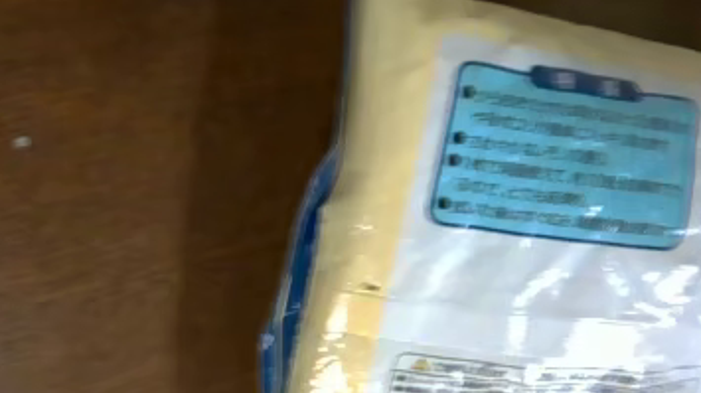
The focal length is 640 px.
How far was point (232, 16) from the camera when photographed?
0.452 ft

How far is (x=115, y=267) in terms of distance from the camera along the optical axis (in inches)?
5.68

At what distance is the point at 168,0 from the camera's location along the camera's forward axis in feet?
0.434

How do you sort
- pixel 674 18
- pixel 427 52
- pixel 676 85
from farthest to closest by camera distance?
pixel 674 18 > pixel 676 85 > pixel 427 52

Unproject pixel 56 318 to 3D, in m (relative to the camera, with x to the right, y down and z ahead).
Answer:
(-0.069, 0.029, 0.143)

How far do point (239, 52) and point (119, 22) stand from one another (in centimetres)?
2.6

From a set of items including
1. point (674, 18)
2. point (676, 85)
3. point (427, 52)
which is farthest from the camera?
point (674, 18)

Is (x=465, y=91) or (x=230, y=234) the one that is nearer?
(x=465, y=91)

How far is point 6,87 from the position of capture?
126 millimetres

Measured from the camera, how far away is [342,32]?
0.484ft

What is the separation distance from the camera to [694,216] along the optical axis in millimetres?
150

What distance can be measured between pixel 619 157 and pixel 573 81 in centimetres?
2.0

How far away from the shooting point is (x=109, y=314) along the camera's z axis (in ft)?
0.482

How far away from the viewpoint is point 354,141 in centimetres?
12.6

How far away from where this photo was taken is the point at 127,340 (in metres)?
0.150

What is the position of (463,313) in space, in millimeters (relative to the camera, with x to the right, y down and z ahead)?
(24, 25, 139)

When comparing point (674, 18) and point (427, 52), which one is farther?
point (674, 18)

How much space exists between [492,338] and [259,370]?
57 millimetres

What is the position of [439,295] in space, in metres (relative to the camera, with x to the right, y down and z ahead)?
(0.018, 0.021, 0.136)

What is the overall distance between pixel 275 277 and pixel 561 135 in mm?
73

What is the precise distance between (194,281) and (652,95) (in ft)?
0.361

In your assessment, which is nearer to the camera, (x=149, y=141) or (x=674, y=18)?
(x=149, y=141)

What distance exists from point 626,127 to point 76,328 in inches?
5.15
